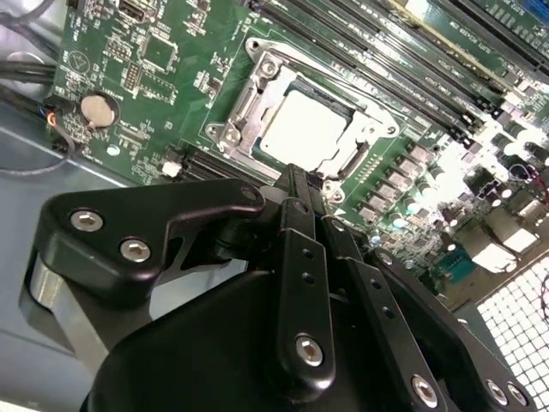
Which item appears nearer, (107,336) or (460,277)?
(107,336)

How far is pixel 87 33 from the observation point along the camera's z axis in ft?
0.610

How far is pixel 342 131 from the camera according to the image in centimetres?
20.1

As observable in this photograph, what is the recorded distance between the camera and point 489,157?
212mm

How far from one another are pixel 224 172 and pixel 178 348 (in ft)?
0.560

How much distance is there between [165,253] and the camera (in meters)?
0.075

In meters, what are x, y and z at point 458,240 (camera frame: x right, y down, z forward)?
(0.133, 0.026, 0.243)

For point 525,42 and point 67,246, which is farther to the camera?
point 525,42

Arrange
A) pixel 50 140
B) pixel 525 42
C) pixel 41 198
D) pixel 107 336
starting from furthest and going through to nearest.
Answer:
1. pixel 50 140
2. pixel 41 198
3. pixel 525 42
4. pixel 107 336

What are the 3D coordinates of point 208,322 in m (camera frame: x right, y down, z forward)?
(-0.013, 0.024, 0.069)

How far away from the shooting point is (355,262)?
10.0 cm

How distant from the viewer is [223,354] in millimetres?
64

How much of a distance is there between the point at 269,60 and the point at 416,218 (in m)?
0.147

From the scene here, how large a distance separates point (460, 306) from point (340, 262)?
0.190 meters

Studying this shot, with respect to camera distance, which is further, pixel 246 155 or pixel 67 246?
pixel 246 155

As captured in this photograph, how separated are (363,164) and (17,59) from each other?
227 millimetres

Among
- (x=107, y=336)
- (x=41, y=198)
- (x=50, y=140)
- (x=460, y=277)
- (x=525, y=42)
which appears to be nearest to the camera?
(x=107, y=336)

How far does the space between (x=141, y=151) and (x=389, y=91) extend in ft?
0.523

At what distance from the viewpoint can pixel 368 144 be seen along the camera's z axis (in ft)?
0.678

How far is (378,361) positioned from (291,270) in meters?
0.027

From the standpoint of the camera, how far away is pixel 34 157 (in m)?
0.210

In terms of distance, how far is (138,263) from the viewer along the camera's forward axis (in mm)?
69

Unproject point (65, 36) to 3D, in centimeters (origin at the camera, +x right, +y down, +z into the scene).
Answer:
(-11.6, -9.4, 18.8)
